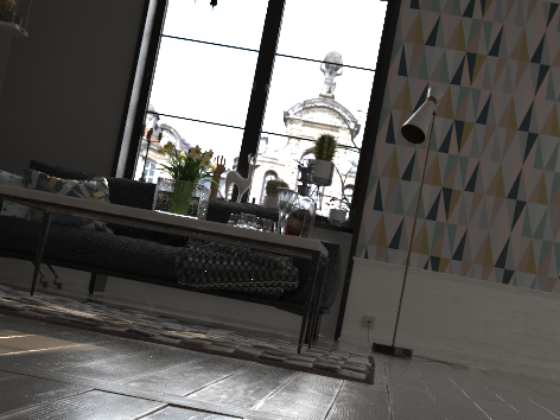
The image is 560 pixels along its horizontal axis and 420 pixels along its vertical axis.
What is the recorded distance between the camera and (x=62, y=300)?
525 centimetres

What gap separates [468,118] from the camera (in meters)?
7.42

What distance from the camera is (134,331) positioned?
387 centimetres

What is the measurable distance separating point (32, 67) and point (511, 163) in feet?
11.6

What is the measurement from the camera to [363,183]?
24.3 ft

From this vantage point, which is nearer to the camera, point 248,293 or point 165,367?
point 165,367

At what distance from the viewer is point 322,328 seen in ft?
25.1

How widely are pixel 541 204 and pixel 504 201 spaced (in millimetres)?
256

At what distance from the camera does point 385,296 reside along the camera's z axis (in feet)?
24.1

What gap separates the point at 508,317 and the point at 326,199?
3131 cm

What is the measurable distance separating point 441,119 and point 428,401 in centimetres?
430

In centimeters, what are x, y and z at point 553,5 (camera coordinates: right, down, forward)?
(194, -145, 744)

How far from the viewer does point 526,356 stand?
722 cm

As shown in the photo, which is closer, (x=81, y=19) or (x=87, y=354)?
(x=87, y=354)

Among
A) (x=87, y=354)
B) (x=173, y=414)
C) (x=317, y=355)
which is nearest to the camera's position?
(x=173, y=414)

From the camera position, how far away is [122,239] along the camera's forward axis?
5.95m

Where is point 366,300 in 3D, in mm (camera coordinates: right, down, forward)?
(606, 639, 7361)

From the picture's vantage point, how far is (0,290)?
5239mm

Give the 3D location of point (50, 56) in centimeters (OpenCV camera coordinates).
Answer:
(-168, -112, 775)

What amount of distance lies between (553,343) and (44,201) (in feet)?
13.3

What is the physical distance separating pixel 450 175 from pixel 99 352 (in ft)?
15.5

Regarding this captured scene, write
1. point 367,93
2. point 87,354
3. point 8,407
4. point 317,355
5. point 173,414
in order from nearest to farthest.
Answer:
point 8,407, point 173,414, point 87,354, point 317,355, point 367,93

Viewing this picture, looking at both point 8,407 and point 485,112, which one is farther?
point 485,112
